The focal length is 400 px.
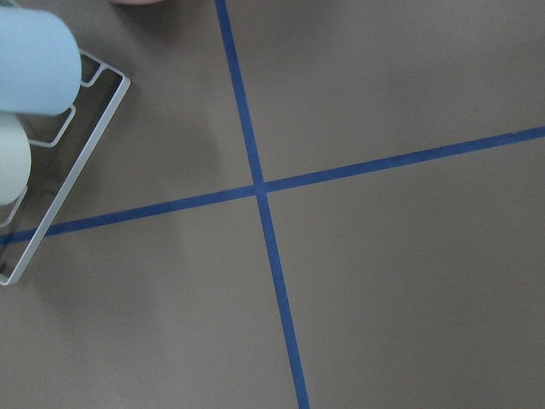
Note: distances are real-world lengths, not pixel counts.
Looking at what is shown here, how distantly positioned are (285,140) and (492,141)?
20.4 cm

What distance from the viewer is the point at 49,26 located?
29.8 centimetres

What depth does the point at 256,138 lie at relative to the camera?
404mm

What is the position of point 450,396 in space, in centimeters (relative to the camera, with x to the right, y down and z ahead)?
(17.6, 18.8, 39.1)

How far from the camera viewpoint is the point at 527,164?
38.8cm

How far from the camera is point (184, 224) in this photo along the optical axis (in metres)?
0.407

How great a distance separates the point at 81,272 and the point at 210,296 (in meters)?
0.138

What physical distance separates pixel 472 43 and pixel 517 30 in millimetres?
46

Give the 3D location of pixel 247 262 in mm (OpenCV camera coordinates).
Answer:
(-26, 56, 403)

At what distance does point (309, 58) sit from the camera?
0.402 m

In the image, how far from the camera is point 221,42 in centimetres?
40.7

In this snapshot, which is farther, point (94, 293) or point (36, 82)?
point (94, 293)

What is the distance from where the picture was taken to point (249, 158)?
403 mm

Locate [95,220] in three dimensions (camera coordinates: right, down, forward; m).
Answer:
(-0.183, 0.014, 0.410)

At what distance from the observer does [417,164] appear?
0.394 meters

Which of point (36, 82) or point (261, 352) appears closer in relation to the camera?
point (36, 82)

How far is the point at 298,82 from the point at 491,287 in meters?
0.280

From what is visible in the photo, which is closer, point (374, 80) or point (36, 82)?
point (36, 82)

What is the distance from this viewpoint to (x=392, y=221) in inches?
15.55

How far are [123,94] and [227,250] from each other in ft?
0.638

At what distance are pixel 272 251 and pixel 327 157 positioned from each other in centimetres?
11.1
